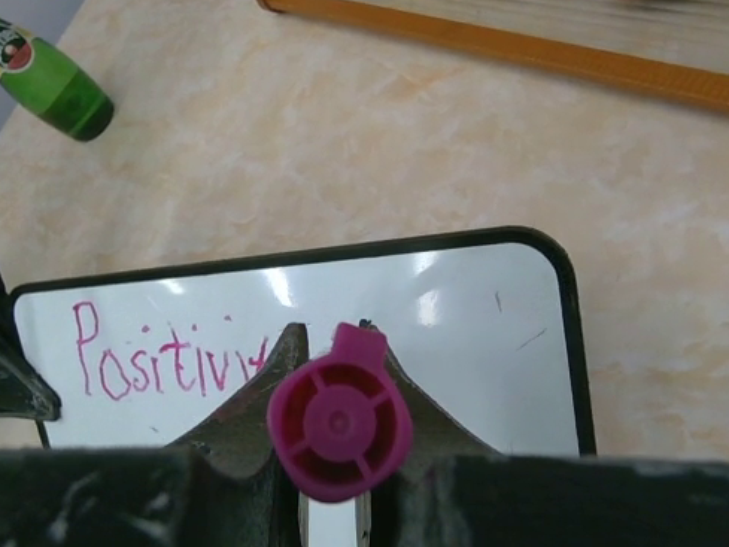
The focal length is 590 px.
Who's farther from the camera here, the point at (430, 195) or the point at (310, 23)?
the point at (310, 23)
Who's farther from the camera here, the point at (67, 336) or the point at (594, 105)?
the point at (594, 105)
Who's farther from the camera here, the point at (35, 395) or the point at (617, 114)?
the point at (617, 114)
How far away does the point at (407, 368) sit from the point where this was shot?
22.9 cm
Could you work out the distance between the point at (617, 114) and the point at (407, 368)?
24.4 cm
